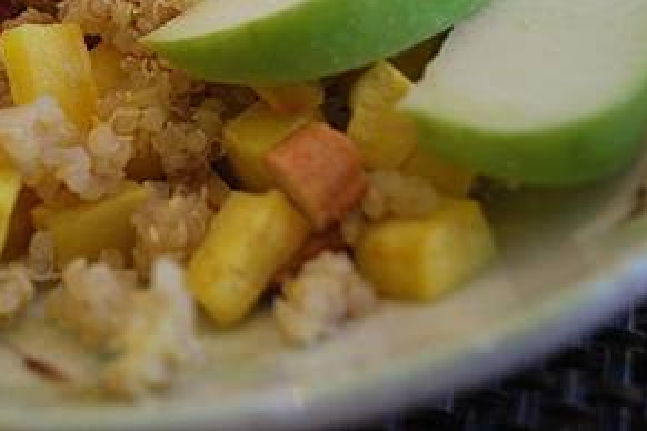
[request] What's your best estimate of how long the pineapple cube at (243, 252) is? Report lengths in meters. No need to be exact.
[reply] 0.02
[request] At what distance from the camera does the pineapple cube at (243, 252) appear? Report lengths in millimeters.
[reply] 323
